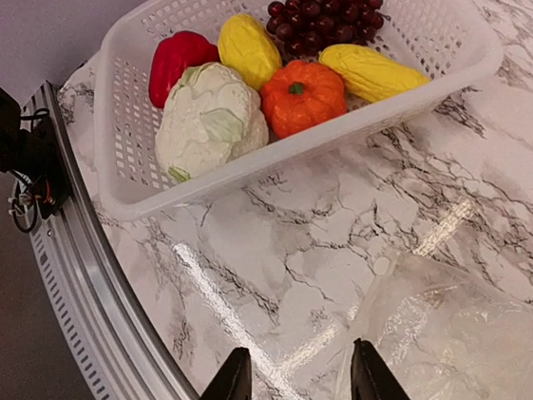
What should the robot do to move the white perforated basket at 437,35 to where the pale white-green vegetable at 213,121 is? Give the distances along the camera's left/right, up/down and forward/back.
[a] right: 20.0 cm; up: 9.0 cm; back: 0.8 cm
[b] right: 20.0 cm; down: 9.0 cm; back: 0.8 cm
[c] left: 20.0 cm; down: 9.0 cm; back: 0.8 cm
[d] left: 20.0 cm; up: 9.0 cm; back: 0.8 cm
=> c
Need to move the gripper away from the red pepper — which way sideways should it go?
[a] left
[b] right
=> b
what vertical direction in the picture gets the gripper closer to the red pepper, down or up?
[a] down
[b] up
=> b
